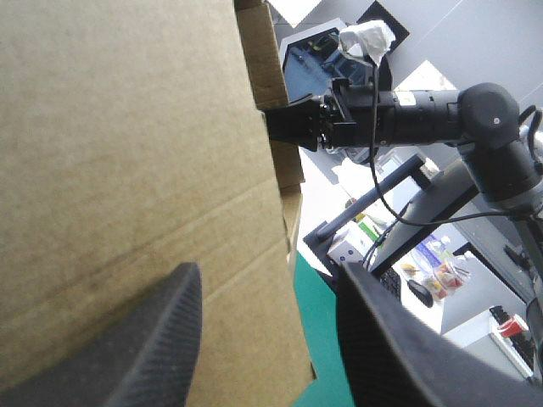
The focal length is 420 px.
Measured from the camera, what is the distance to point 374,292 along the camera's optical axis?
97 millimetres

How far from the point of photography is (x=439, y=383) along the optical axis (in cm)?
6.4

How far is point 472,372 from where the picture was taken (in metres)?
0.068

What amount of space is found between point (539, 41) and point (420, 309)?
1.788m

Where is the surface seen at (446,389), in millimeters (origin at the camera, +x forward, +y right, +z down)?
(62, 26, 30)

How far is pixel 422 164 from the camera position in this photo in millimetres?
915

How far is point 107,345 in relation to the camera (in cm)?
7.6

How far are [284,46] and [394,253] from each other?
3055 mm

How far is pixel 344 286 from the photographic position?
0.353 feet

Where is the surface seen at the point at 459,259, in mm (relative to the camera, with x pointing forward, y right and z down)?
(1301, 587, 238)

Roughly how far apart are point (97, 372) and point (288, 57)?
11.966 feet

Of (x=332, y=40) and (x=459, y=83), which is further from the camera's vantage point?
(x=332, y=40)

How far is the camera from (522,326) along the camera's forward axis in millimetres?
1511

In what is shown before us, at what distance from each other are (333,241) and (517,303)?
49.87 inches

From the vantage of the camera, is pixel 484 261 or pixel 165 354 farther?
pixel 484 261

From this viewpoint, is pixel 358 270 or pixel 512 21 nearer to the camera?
pixel 358 270

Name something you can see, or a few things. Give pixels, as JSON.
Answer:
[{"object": "box", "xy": [128, 127]}]

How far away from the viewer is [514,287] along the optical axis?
1.916 m
